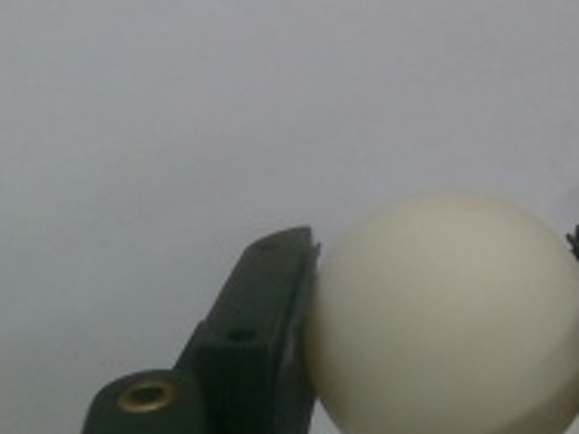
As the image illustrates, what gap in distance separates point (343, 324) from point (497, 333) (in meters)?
0.020

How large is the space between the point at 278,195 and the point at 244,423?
0.179 meters

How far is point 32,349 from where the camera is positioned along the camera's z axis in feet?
0.677

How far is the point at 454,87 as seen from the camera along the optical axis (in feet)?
0.966

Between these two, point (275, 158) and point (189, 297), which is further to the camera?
point (275, 158)

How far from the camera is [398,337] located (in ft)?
0.232

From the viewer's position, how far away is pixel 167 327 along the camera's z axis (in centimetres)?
21.3

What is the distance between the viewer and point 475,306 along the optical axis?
65 millimetres

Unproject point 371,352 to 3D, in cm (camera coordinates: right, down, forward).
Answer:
(0.9, 1.5, 7.5)

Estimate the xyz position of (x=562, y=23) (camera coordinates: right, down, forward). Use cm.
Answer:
(14.1, -10.1, 33.3)

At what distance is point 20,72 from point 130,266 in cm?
10.2

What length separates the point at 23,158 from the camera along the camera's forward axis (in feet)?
0.821

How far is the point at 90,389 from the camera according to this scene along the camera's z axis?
0.200 metres

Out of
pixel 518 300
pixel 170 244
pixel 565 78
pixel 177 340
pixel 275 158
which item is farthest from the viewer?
pixel 565 78

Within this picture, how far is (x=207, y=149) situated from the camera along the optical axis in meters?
0.260

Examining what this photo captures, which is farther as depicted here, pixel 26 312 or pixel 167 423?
pixel 26 312

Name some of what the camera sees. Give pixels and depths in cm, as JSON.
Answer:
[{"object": "ball", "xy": [451, 333], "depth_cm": 6.7}]

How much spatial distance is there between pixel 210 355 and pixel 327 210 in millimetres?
176
